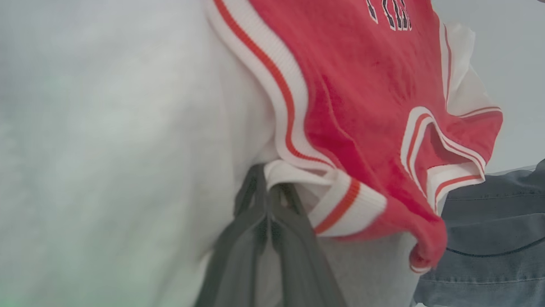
**Do you think the spot at column 499, row 269 or the spot at column 317, row 292 is closer to the camera?
A: the spot at column 317, row 292
B: the spot at column 499, row 269**
A

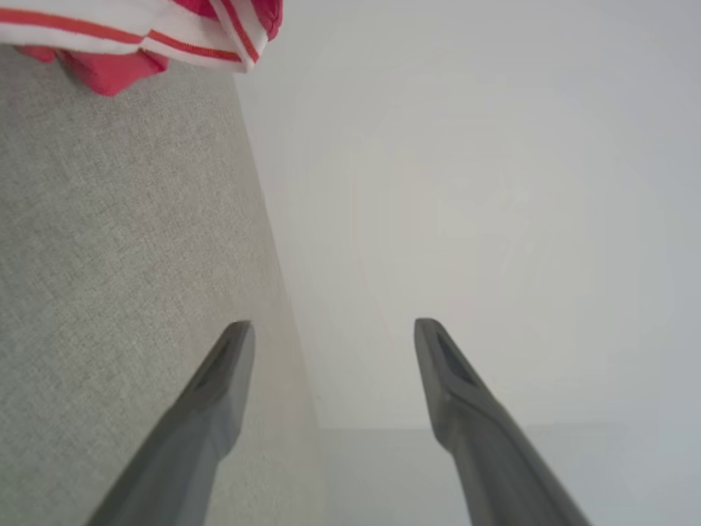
**Do you think the spot at column 197, row 495 or the spot at column 518, row 43 is closer to the camera?
A: the spot at column 518, row 43
B: the spot at column 197, row 495**
B

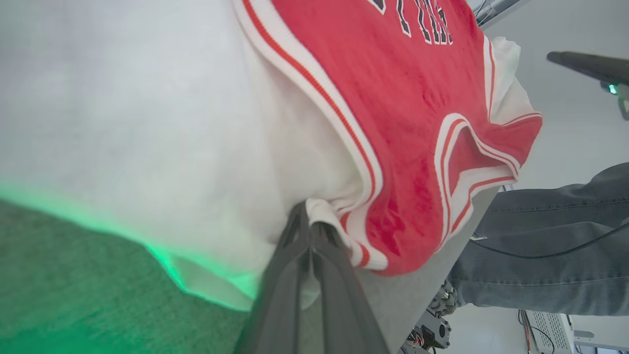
**Do you think the spot at column 387, row 75 or the spot at column 453, row 50 is closer to the camera?
A: the spot at column 387, row 75
B: the spot at column 453, row 50**
A

